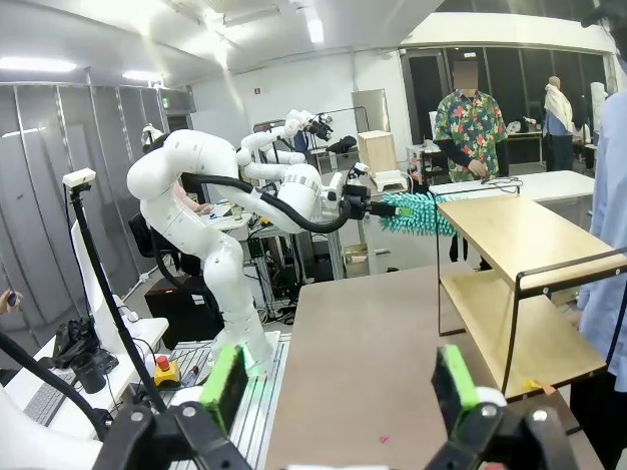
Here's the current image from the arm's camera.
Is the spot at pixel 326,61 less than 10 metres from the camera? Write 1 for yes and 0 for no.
1
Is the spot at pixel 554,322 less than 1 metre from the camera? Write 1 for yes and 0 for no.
1
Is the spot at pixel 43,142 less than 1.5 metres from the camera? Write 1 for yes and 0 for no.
0
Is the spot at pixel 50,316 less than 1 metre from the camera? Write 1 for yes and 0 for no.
0
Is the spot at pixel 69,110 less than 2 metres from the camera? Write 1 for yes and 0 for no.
0
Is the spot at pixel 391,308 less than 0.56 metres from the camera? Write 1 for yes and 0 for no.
0
